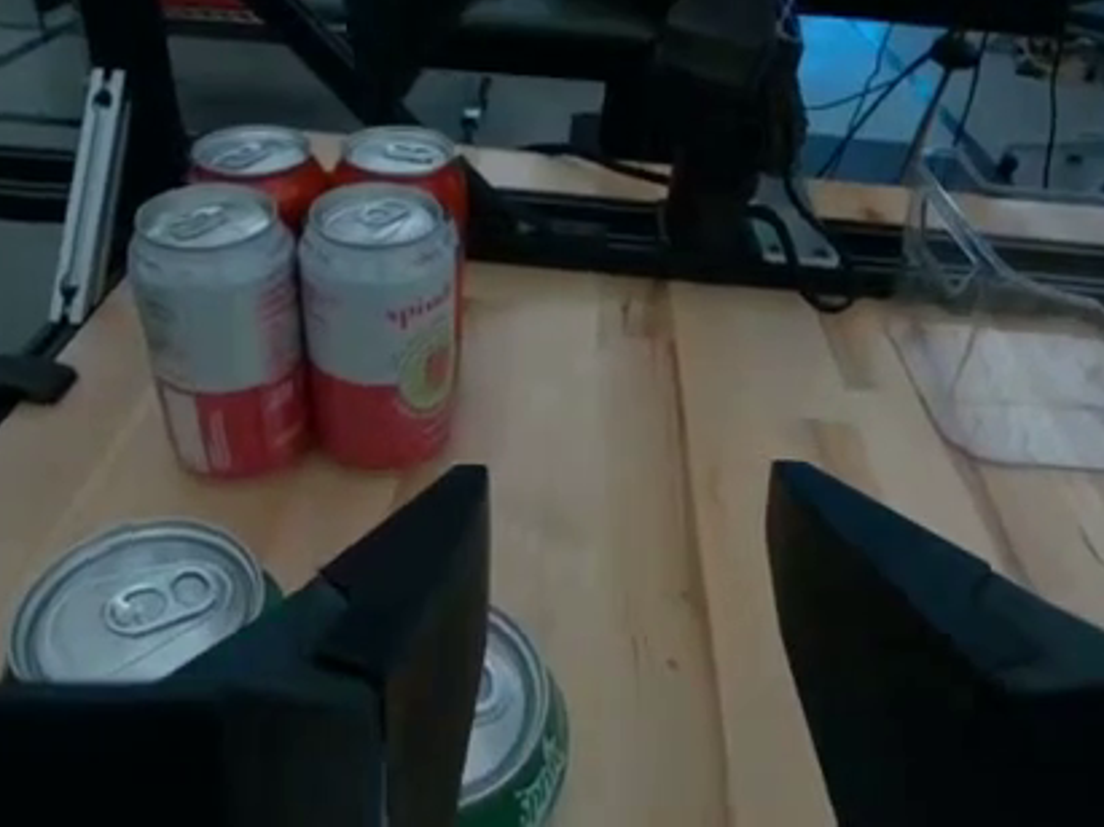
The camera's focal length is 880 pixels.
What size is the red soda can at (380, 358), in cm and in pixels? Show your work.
Actual size ≈ 12.8 cm
Endpoints: (374, 183), (385, 465)
Size in the image = √((385 - 374)² + (465 - 183)²) = 282 px
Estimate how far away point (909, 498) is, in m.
0.425
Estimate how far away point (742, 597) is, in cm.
36.9
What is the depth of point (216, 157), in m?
0.398
